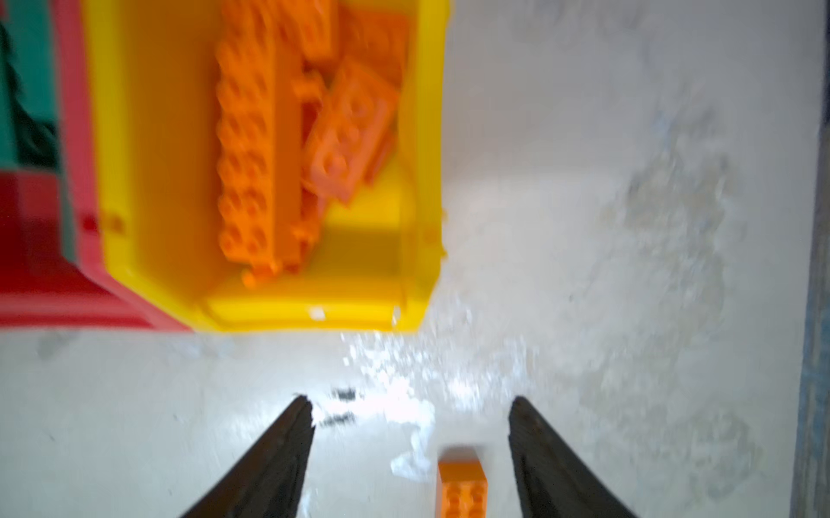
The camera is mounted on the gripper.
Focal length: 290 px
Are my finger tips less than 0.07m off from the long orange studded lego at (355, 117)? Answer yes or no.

no

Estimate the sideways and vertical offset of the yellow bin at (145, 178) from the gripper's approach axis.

0.095m to the left / 0.063m up

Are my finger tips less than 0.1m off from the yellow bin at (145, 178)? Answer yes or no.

no

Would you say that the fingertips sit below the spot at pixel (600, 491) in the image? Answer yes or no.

no

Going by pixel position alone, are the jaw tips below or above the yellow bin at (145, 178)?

below

